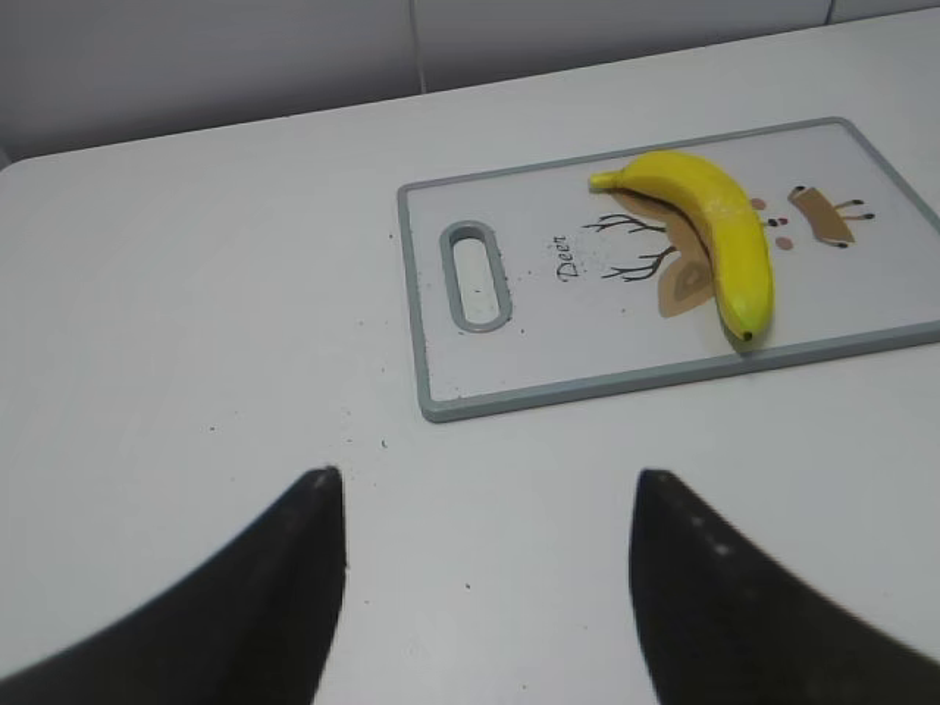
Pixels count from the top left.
Fingertips to the white cutting board at pixel <441, 353>, what's the distance?
=> 32.2 centimetres
How far sideways must you move the gripper to be aligned with the plastic banana at pixel <717, 235>?
=> 14.6 centimetres to the right
how far in front of the tool tip is the plastic banana at pixel <717, 235>, along the approach
=> 34.1 centimetres
